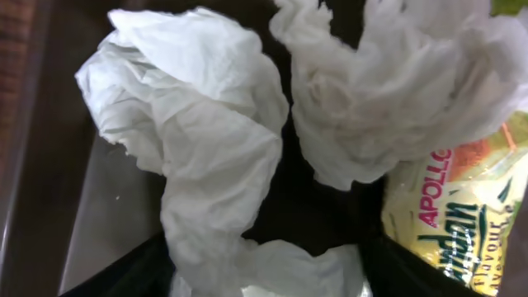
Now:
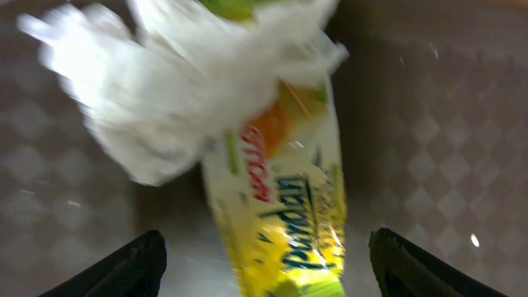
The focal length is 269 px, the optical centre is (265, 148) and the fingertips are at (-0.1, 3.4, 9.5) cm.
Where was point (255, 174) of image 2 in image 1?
[429, 195]
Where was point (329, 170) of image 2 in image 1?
[512, 206]
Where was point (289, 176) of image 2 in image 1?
[466, 204]
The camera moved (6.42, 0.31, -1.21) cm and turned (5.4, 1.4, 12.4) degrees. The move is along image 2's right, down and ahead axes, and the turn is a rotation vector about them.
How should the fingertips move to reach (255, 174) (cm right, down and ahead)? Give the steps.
Match in image 1: (429, 195)
Lens distortion: small
Without the rotation = (429, 195) rotated by (-5.4, -1.4, -12.4) degrees = (431, 185)
Shift in x = 431 − 255 = 176 px
Pixels from centre = 431 − 265 = 166 px
Depth = (focal length × move right − pixels from centre × move ahead) ÷ shift = (269 × 6.42 − 166 × (-1.21)) ÷ 176 = (1726.98 − (-200.86)) ÷ 176 = 1927.84 ÷ 176 = 11.0 cm
Right of the camera = (x − centre x) × depth ÷ focal length = (255 − 265) × 11.0 ÷ 269 = -0.4 cm
Down from the camera = (y − centre y) × depth ÷ focal length = (174 − 148) × 11.0 ÷ 269 = 1.1 cm
From the fingertips = (right, down, depth) − fingertips = (-0.4, 1.1, 11.0) − (-0.1, 3.4, 9.5) = (-0.3, -2.3, 1.5) cm
Between the fingers? no
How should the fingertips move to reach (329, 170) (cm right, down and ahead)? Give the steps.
Match in image 1: (512, 206)
Lens distortion: small
Without the rotation = (512, 206) rotated by (-5.4, -1.4, -12.4) degrees = (513, 177)
Shift in x = 513 − 329 = 184 px
Pixels from centre = 513 − 265 = 248 px
Depth = (focal length × move right − pixels from centre × move ahead) ÷ shift = (269 × 6.42 − 248 × (-1.21)) ÷ 184 = (1726.98 − (-300.08)) ÷ 184 = 2027.06 ÷ 184 = 11.0 cm
Right of the camera = (x − centre x) × depth ÷ focal length = (329 − 265) × 11.0 ÷ 269 = 2.6 cm
Down from the camera = (y − centre y) × depth ÷ focal length = (170 − 148) × 11.0 ÷ 269 = 0.9 cm
From the fingertips = (right, down, depth) − fingertips = (2.6, 0.9, 11.0) − (-0.1, 3.4, 9.5) = (2.7, -2.5, 1.5) cm
Between the fingers? no
